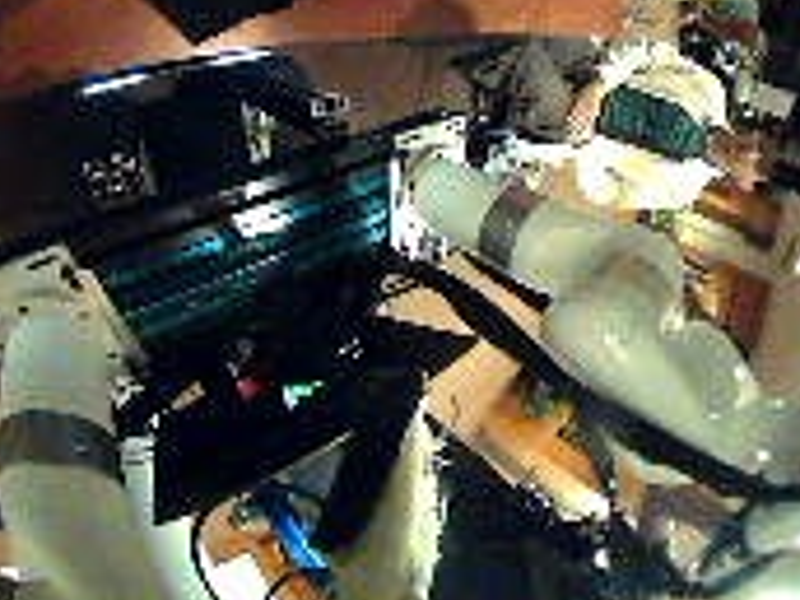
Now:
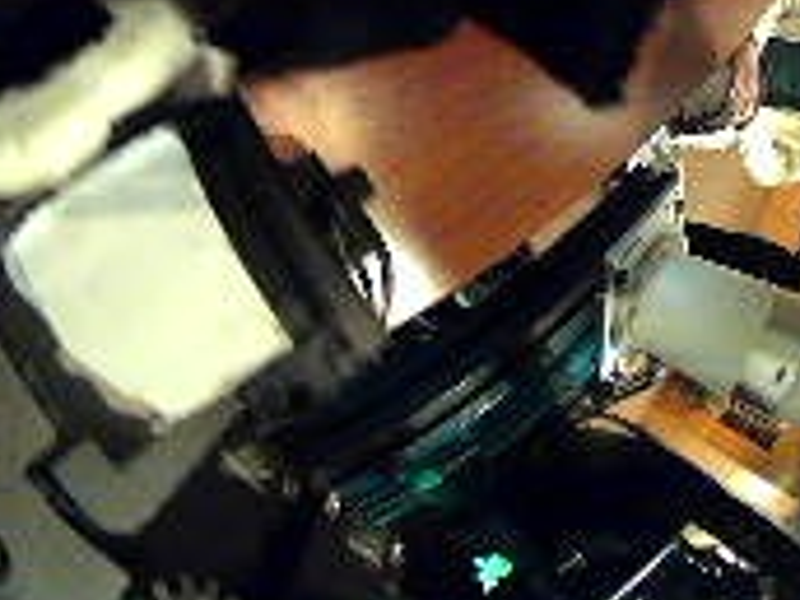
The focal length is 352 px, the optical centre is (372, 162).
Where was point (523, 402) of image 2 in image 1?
[325, 223]
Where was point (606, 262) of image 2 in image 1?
[393, 137]
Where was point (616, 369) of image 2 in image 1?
[404, 241]
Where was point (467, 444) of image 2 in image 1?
[282, 239]
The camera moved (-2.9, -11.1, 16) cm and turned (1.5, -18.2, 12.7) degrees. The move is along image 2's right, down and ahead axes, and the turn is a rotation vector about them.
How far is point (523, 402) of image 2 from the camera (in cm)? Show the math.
Same point in image 1: (325, 223)
Lens distortion: too large to triangulate
Depth by eye ≈ 22.7 cm
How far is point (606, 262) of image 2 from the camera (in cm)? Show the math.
Same point in image 1: (393, 137)
Lens distortion: too large to triangulate
Depth by eye ≈ 22.4 cm
